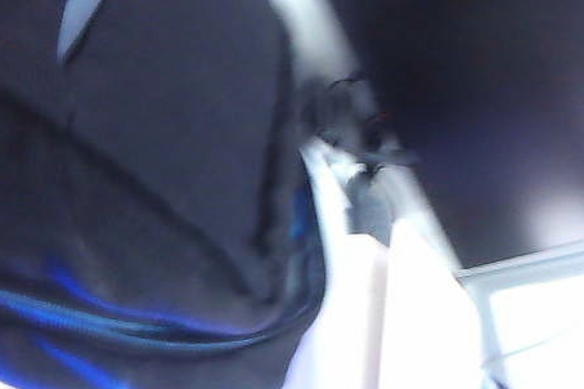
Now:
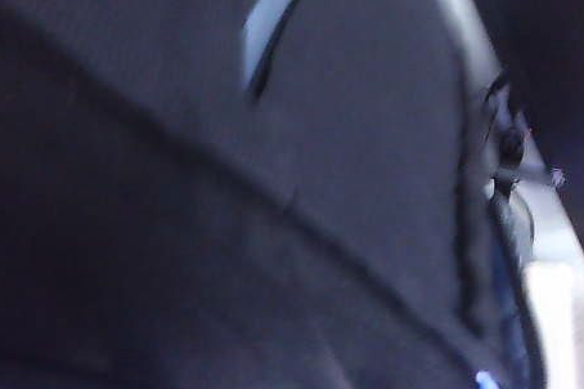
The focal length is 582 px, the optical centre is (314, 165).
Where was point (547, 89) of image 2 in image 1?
[394, 77]
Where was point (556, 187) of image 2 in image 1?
[410, 167]
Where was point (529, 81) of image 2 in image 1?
[378, 69]
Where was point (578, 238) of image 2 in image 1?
[432, 215]
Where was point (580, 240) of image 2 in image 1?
[435, 216]
